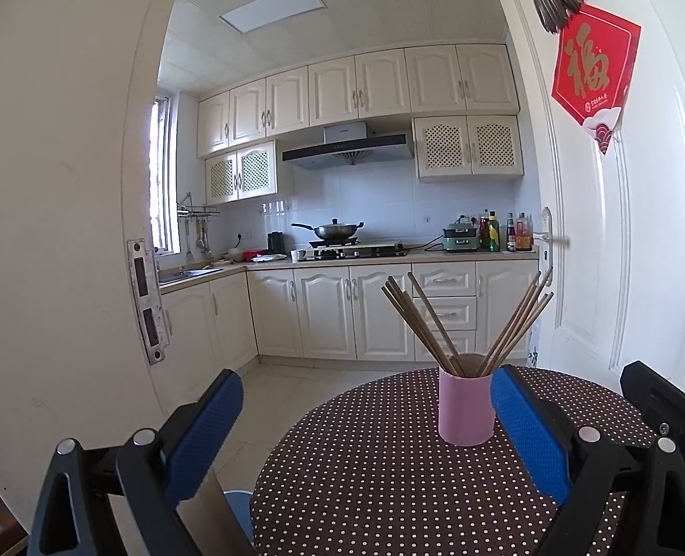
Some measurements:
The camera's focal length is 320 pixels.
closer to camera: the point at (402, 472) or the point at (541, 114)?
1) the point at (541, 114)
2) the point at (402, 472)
2
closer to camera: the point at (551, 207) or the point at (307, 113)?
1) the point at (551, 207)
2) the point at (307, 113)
1
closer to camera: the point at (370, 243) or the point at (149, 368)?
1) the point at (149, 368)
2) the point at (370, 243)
1
